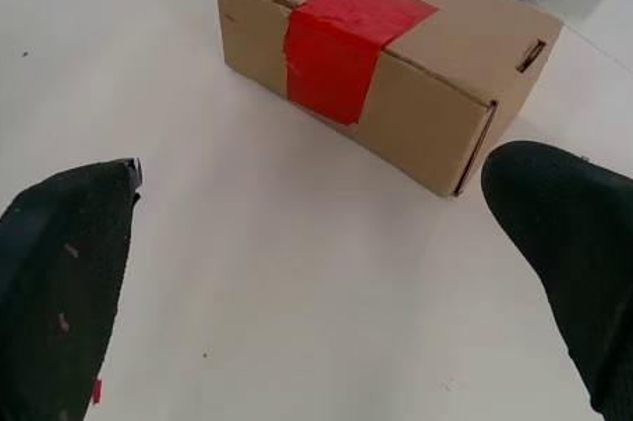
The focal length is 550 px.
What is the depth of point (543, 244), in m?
0.086
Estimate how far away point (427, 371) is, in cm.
18.9
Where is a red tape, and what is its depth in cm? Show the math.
Position in the image: (336, 35)
Endpoints: (298, 8), (375, 63)
Apparent size = sqrt((375 - 298)^2 + (63 - 8)^2) = 95 px
True size: about 4.3 cm
Depth = focal length * true size / apparent size = 550 * 4.3 / 95 = 24.9 cm
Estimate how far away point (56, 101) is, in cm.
26.7
